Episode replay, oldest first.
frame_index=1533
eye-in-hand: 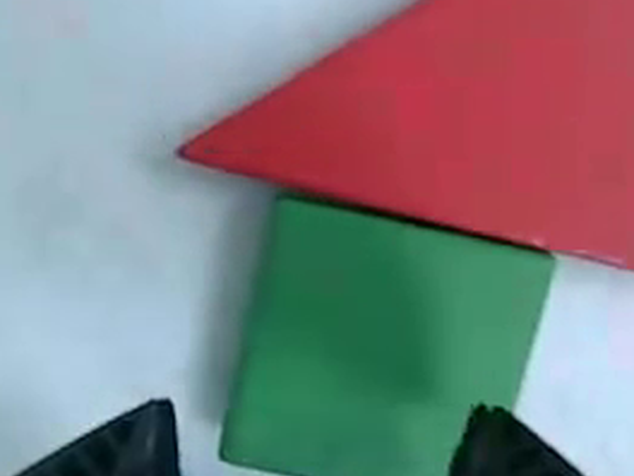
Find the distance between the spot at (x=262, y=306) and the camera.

150 millimetres

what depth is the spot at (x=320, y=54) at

150 millimetres

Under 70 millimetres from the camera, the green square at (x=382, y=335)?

No

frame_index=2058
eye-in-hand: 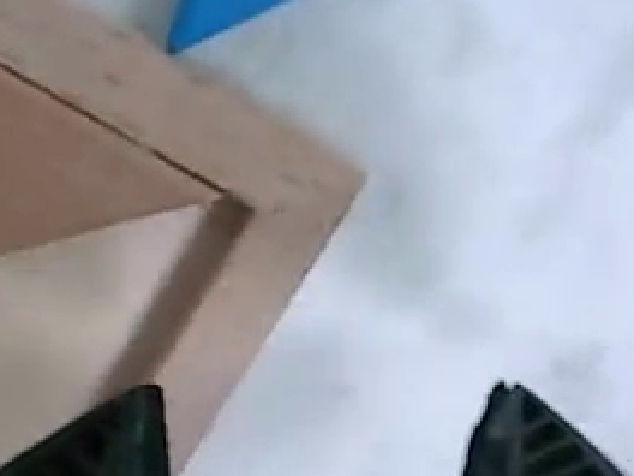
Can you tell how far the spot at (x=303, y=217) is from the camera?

131 millimetres

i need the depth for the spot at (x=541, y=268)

147 millimetres

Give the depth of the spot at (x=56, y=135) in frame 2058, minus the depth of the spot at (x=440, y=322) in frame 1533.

-25 millimetres

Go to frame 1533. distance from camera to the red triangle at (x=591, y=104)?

148 millimetres

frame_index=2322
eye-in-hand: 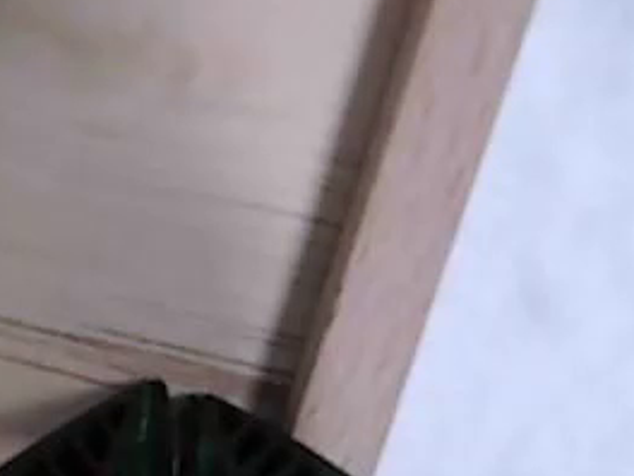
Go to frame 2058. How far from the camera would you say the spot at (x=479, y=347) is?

150 millimetres

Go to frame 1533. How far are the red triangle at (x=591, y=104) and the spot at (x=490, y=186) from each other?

16 millimetres

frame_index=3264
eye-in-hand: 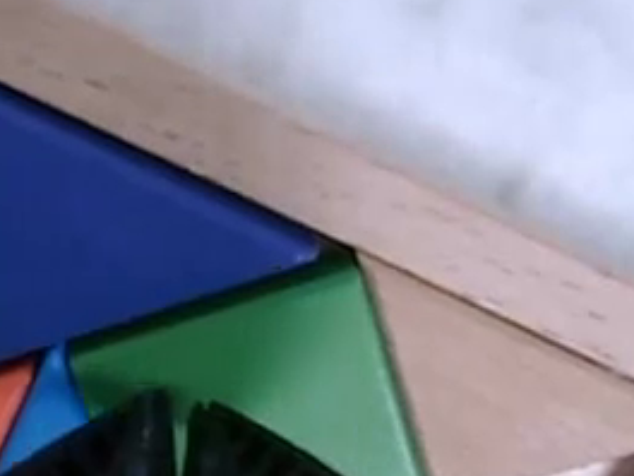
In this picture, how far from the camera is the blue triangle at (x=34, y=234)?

123 millimetres

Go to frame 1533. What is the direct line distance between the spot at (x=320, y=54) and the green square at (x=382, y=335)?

39 millimetres

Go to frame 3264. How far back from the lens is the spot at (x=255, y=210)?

126 millimetres

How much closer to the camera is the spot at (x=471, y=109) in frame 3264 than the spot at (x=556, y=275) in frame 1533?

23 millimetres

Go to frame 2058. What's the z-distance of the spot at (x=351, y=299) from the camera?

146 millimetres

